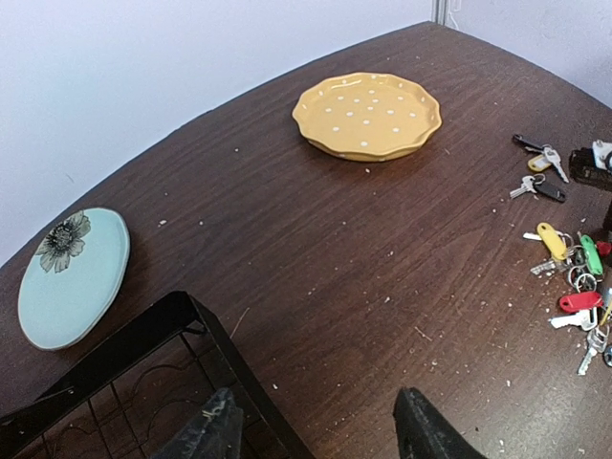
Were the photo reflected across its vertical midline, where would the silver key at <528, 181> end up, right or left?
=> left
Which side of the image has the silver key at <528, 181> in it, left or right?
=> right
